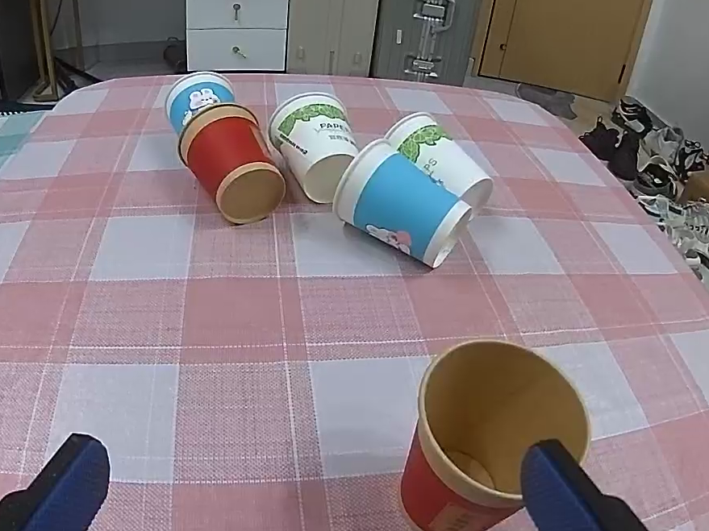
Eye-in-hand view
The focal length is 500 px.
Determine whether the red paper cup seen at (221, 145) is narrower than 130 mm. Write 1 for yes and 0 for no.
1
